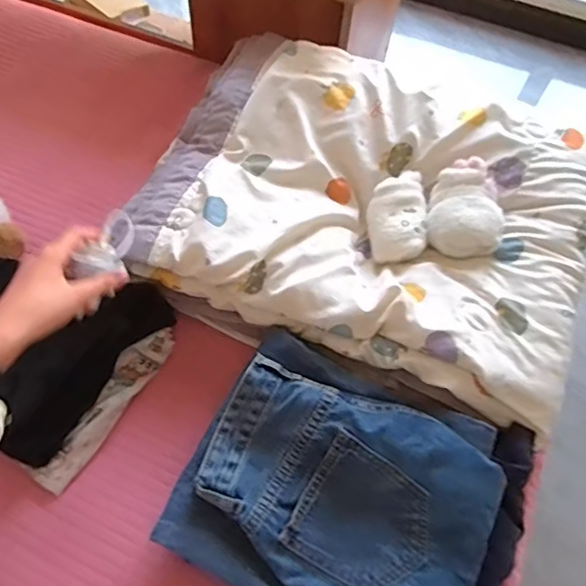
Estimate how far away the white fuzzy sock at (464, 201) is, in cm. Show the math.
Edge pixels: (463, 159), (463, 258)
Real size ~ 12.1 cm
Size in pixels = 258 - 159 = 99 px
Focal length ~ 550 px
Depth = focal length * real size / size in pixels = 550 * 12.1 / 99 = 67.2 cm
